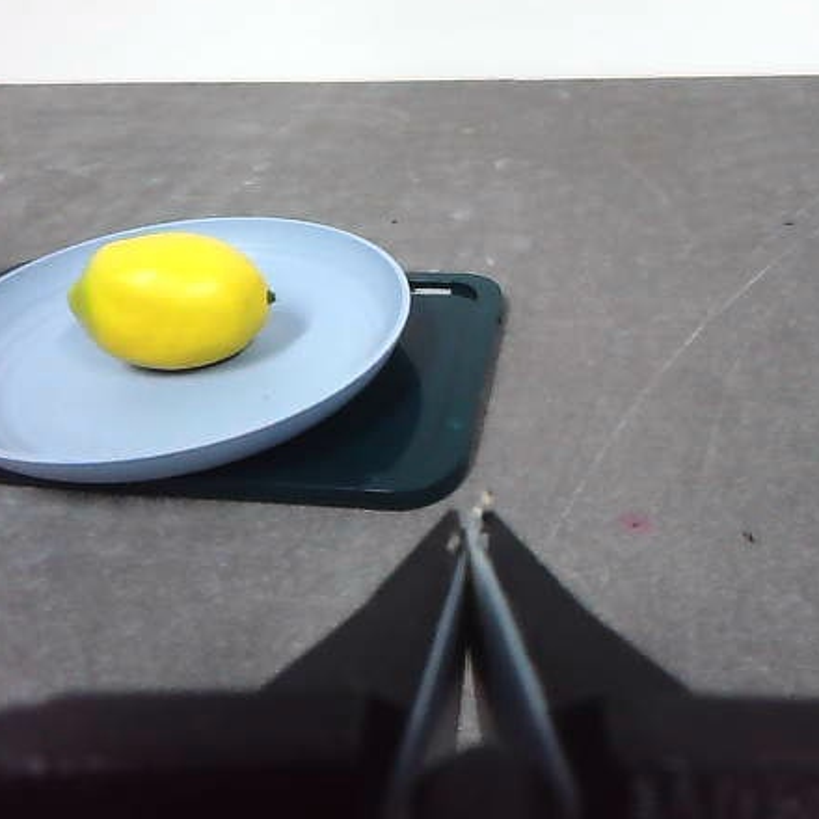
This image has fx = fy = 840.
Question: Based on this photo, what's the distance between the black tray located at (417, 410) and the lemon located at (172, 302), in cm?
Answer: 10.5 centimetres

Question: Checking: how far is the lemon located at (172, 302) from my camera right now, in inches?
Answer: 13.0 inches

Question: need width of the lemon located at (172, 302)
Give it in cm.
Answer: 7.5 centimetres

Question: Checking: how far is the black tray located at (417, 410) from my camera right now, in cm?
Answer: 33.8 centimetres

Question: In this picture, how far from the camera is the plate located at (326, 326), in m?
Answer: 0.378 metres

